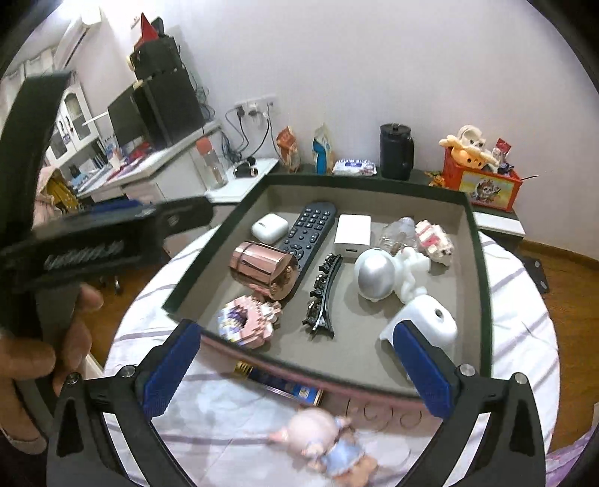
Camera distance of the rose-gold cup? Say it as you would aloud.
Twenty centimetres.
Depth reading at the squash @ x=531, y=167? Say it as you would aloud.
Not in this picture.
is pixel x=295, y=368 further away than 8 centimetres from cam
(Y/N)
Y.
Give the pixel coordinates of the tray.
x=479, y=270
